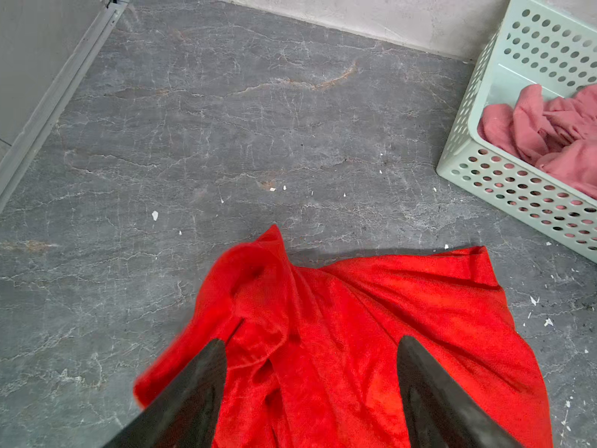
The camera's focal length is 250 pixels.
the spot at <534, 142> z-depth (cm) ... 29.2
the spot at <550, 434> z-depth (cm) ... 22.1
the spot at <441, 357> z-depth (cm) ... 22.3
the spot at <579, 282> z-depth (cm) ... 28.5
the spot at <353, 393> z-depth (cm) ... 20.0
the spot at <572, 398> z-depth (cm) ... 25.1
